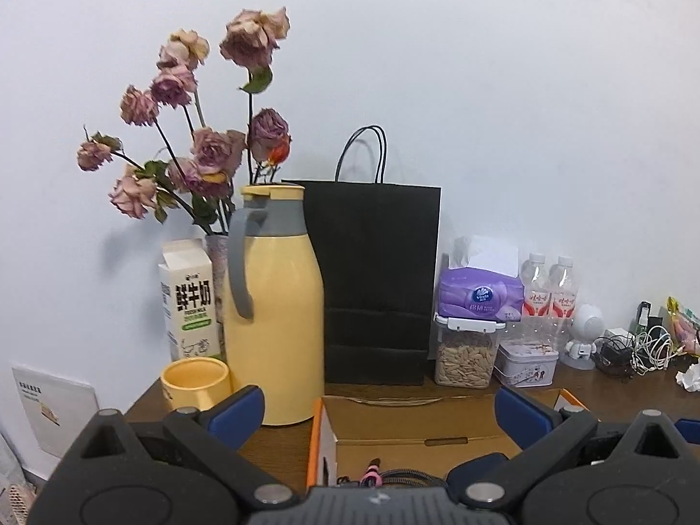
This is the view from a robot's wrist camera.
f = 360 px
> Scanning the photo from its left edge to its right, does the centre come after or before the yellow mug?
(A) before (B) after
(B) after
> Would someone who claims the yellow mug lies left of the image centre be mistaken?
(A) yes (B) no
(B) no
> Starting a slow downward pan at the top of the picture, which would a viewer see before the other: the yellow mug or the tall yellow jug?
(A) the yellow mug (B) the tall yellow jug
(B) the tall yellow jug
